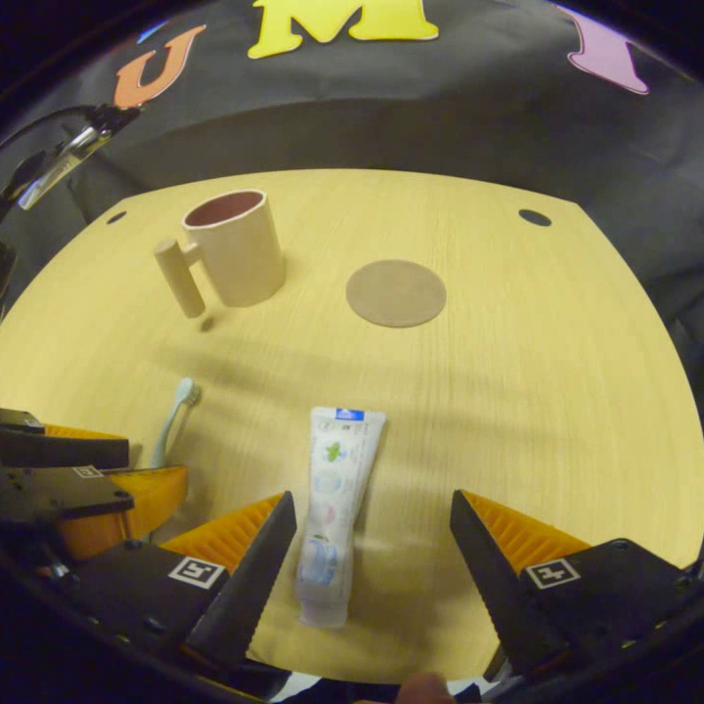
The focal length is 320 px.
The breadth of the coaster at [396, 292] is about 9.5cm.
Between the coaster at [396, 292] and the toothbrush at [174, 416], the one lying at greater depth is the coaster.
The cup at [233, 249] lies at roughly 22.5cm from the camera.
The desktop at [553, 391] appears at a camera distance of 23.0cm.
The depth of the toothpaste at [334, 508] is 16.3cm.
